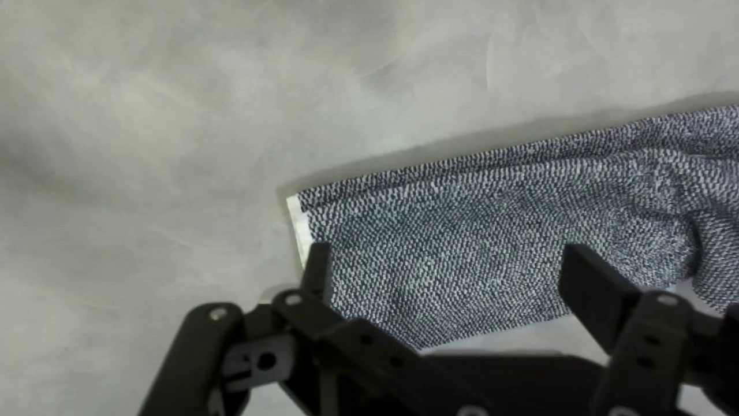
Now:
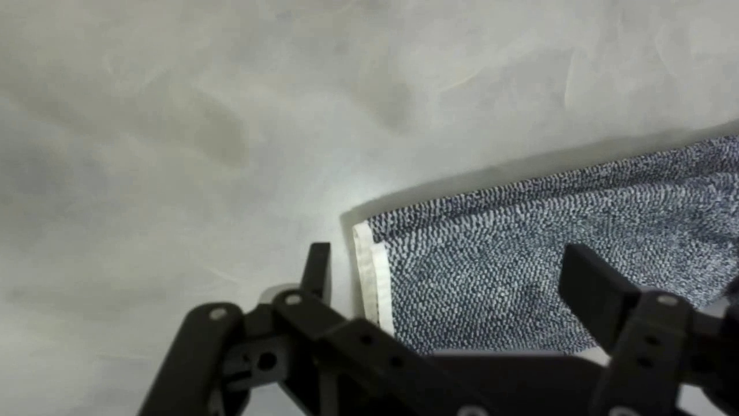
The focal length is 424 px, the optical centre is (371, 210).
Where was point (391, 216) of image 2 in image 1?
[319, 190]
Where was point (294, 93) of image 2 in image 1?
[224, 82]
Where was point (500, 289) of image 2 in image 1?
[426, 258]
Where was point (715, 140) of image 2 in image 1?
[656, 118]
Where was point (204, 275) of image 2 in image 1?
[160, 239]
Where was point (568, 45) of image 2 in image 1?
[484, 30]
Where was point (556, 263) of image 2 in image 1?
[485, 238]
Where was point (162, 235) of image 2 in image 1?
[122, 204]
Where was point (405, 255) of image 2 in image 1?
[324, 223]
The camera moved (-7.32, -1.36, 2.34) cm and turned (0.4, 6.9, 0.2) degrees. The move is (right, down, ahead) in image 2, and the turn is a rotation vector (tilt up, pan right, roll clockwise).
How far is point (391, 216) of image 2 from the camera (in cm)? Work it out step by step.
Match in image 1: (319, 190)
Lens distortion: small
With the camera's turn undone = (319, 190) rotated by (-0.4, -6.9, -0.2) degrees = (266, 193)
Parallax in x = 266 − 391 = -125 px
Pixels from centre = 266 − 371 = -105 px
Depth = (focal length × move right − pixels from centre × move ahead) ÷ parallax = (424 × (-7.32) − (-105) × 2.34) ÷ (-125) = (-3103.68 − (-245.7)) ÷ (-125) = -2857.98 ÷ (-125) = 22.9 cm
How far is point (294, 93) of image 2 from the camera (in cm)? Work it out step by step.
Match in image 1: (224, 82)
Lens distortion: small
With the camera's turn undone = (224, 82) rotated by (-0.4, -6.9, -0.2) degrees = (164, 79)
Parallax in x = 164 − 294 = -130 px
Pixels from centre = 164 − 371 = -207 px
Depth = (focal length × move right − pixels from centre × move ahead) ÷ parallax = (424 × (-7.32) − (-207) × 2.34) ÷ (-130) = (-3103.68 − (-484.38)) ÷ (-130) = -2619.3 ÷ (-130) = 20.1 cm
